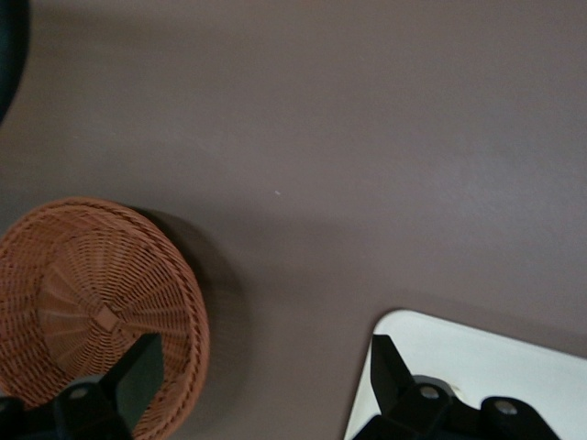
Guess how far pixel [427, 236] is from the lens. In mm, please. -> about 366 mm
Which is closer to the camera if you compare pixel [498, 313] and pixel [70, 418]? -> pixel [70, 418]
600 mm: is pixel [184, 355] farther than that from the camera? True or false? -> false
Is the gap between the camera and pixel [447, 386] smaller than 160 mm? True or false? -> false
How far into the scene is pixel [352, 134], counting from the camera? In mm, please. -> about 373 mm
